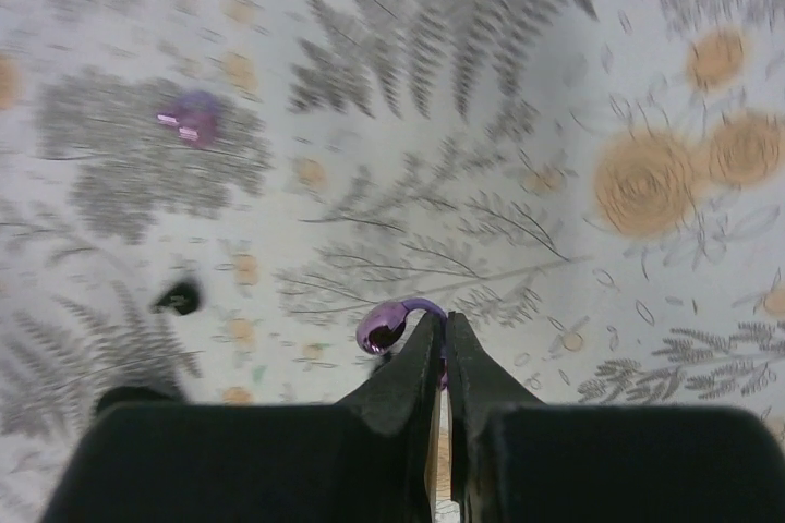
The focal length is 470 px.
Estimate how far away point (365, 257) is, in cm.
23.2
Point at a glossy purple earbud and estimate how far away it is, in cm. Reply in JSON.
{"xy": [193, 111], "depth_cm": 23.0}
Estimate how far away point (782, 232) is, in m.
0.198
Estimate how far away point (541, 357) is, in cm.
22.7
